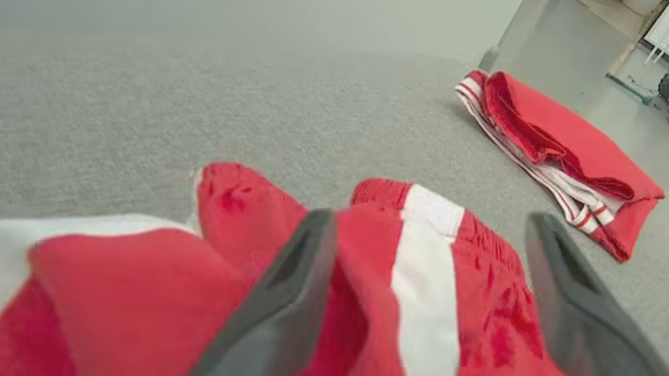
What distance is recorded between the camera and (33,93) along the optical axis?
0.829 ft

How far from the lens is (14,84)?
25.5cm

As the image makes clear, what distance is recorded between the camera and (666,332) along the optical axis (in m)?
0.285

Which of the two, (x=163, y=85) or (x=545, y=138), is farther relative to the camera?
(x=545, y=138)

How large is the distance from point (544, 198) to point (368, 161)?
151 mm

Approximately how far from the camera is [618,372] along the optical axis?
65 mm

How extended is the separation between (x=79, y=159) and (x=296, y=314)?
18.0 cm

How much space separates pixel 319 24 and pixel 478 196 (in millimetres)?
539

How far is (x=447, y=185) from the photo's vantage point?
0.315m

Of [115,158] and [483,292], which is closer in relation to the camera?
[483,292]

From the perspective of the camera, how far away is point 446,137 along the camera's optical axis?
36.9 cm

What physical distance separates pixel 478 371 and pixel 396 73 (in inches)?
13.77

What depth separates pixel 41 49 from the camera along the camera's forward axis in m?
0.290

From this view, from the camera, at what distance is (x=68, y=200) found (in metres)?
0.207

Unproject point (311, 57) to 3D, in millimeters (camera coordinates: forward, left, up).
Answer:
(412, 18, 109)

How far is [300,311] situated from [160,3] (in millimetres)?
633

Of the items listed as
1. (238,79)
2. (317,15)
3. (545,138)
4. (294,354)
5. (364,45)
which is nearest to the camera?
(294,354)

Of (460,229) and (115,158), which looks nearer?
(460,229)

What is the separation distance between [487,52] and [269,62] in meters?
0.813

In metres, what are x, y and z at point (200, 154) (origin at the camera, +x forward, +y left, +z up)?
(0.255, 0.065, 0.017)

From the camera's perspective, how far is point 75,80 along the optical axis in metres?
0.274

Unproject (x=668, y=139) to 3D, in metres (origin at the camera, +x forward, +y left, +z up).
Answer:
(2.157, -1.643, 0.247)

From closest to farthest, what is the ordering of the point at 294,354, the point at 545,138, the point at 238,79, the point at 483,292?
the point at 294,354 < the point at 483,292 < the point at 238,79 < the point at 545,138
